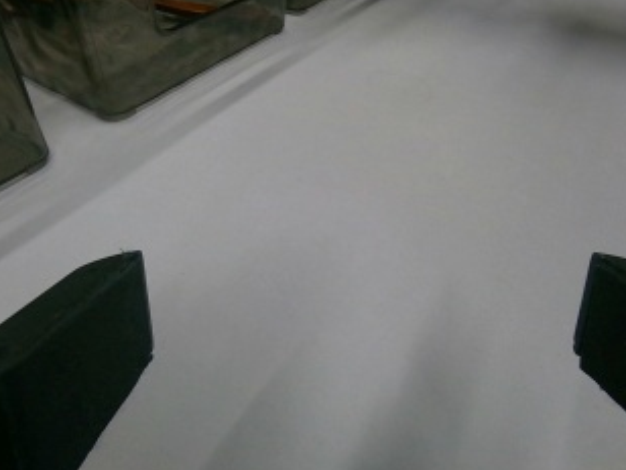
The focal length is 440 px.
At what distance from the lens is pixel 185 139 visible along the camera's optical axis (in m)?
0.214

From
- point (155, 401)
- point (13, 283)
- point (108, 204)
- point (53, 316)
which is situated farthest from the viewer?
point (108, 204)

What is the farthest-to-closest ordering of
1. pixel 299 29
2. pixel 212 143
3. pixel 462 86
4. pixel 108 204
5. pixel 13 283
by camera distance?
pixel 299 29 → pixel 462 86 → pixel 212 143 → pixel 108 204 → pixel 13 283

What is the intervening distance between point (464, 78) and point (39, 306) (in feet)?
0.922

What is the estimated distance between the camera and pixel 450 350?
0.152m

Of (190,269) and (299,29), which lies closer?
(190,269)

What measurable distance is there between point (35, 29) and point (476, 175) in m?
0.215

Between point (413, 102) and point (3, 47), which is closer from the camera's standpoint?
point (3, 47)

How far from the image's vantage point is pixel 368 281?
168mm

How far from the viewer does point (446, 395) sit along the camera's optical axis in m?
0.141

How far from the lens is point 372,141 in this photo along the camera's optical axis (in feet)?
0.747

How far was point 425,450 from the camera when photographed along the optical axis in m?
0.129

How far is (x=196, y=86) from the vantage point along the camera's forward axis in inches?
9.61

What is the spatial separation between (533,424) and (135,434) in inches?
4.75

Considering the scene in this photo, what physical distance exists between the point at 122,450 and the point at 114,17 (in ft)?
0.552

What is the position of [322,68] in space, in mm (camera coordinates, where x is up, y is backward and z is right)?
(103, -273, 6)

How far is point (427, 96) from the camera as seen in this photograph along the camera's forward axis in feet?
0.863

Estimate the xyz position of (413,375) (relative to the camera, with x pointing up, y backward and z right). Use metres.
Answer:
(-0.046, -0.144, 0.033)

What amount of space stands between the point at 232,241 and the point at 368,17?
24.0 cm

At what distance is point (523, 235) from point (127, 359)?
0.568 feet

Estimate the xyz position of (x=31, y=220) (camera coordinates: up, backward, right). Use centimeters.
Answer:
(0.5, -17.1, -10.8)

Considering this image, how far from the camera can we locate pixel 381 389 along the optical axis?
14.0cm

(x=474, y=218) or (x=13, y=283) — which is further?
(x=474, y=218)
